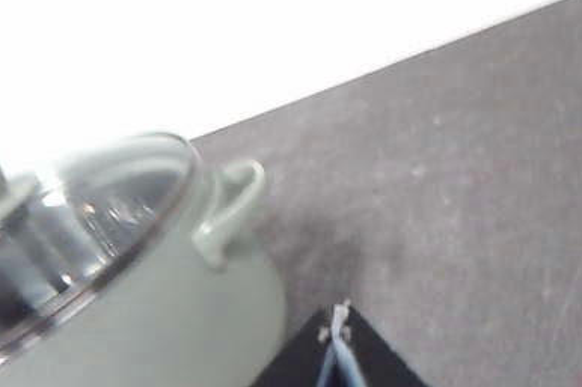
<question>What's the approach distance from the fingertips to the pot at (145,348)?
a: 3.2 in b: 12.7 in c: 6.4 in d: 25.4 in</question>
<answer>c</answer>
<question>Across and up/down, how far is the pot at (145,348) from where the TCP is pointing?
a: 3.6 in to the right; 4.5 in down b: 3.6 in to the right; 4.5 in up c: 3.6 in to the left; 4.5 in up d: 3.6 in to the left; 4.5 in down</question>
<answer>d</answer>
